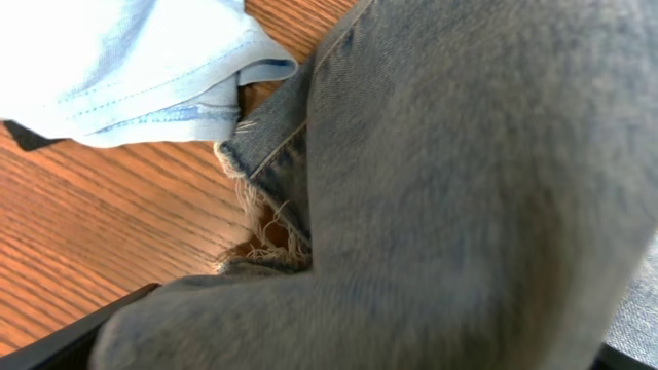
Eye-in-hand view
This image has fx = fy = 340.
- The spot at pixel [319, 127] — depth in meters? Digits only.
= 0.135
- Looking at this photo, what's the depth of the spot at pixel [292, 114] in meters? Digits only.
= 0.145
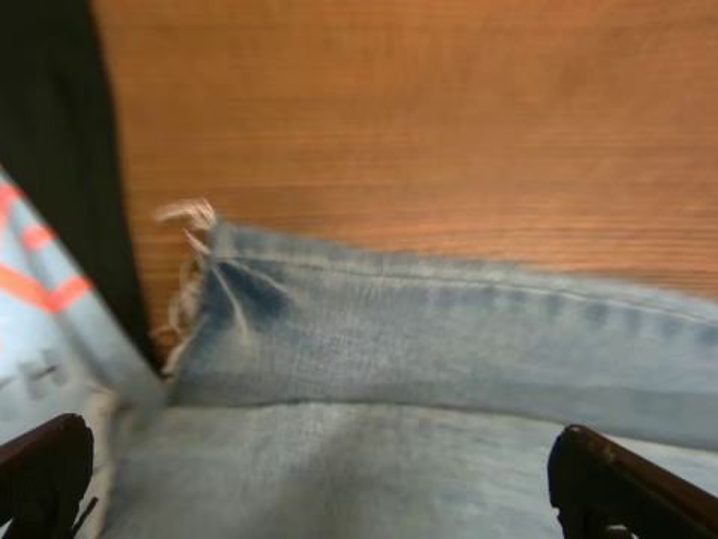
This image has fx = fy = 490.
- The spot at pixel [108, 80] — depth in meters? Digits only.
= 0.219
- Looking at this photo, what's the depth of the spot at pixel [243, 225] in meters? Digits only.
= 0.209
